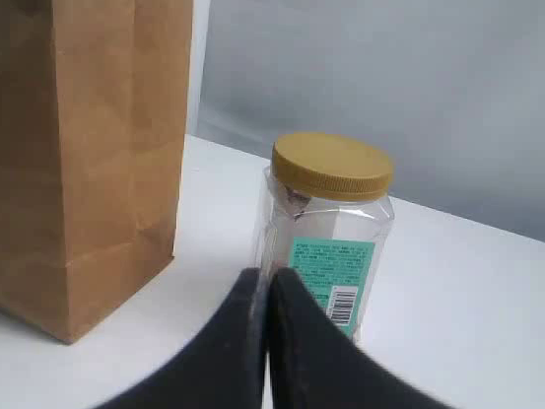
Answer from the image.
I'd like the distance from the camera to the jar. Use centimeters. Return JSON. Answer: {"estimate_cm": 34.7}
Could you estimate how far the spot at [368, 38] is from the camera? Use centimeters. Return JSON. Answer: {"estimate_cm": 77.0}
